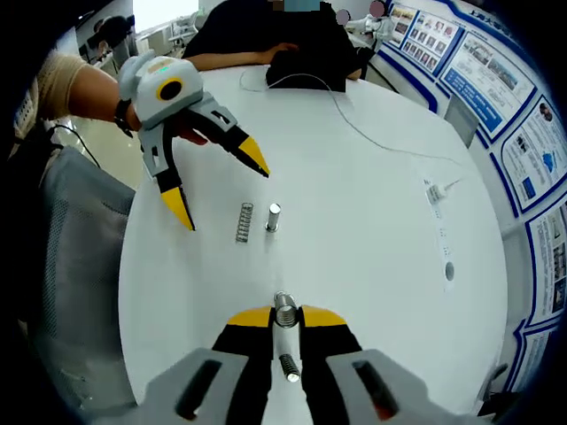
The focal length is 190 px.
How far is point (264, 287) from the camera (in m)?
0.219
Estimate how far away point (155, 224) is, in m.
0.225
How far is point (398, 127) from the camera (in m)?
0.420
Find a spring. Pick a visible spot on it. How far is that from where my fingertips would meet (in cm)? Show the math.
Where the fingertips would meet: at (292, 304), depth: about 12.5 cm
Spring: at (244, 219), depth: about 24.7 cm
Ahead = object depth - fingertip depth = 24.7 - 12.5 = 12.2 cm
Right of the fingertips: about -6.1 cm
Down from the fingertips: about -6.1 cm
Distance = sqrt(ahead^2 + right^2 + down^2) = sqrt(12.2^2 + (-6.1)^2 + (-6.1)^2) = 14.9 cm
